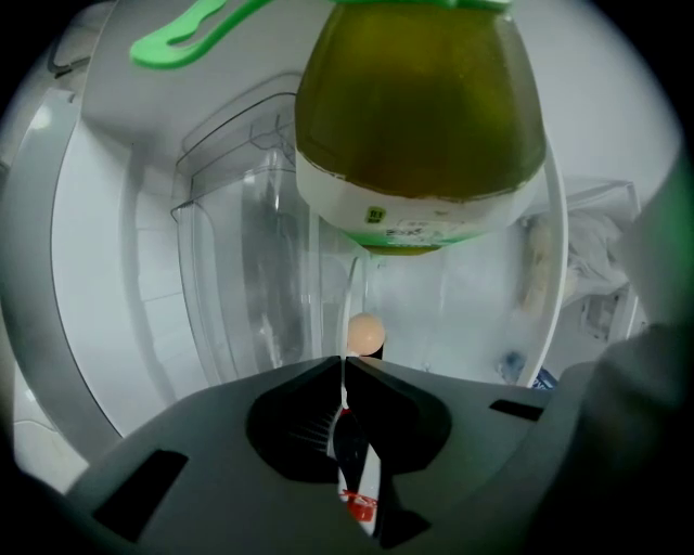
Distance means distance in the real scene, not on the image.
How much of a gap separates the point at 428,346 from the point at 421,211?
0.40m

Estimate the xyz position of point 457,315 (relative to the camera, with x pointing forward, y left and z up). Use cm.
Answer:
(32.6, -25.8, -8.8)

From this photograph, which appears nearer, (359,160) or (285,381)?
(359,160)

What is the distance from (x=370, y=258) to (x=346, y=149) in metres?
0.32

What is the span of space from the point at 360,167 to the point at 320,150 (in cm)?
1.4

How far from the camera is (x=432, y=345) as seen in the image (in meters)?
0.35

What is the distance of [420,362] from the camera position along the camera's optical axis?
363 mm

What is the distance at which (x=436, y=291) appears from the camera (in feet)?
1.10

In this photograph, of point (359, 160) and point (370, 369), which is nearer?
point (359, 160)

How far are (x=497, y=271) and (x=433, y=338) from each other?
21.3 cm

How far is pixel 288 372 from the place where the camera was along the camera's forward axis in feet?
0.26

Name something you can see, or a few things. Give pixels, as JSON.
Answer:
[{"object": "egg", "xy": [365, 333]}, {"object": "green bottle", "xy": [418, 119]}]

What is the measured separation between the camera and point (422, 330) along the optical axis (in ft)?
1.16

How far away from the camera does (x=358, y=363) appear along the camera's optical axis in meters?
0.09

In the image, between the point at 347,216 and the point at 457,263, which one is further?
the point at 457,263

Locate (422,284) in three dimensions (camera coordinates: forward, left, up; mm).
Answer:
(342, -174, -16)

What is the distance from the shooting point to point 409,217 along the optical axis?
0.202ft

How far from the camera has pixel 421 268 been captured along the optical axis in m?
0.34
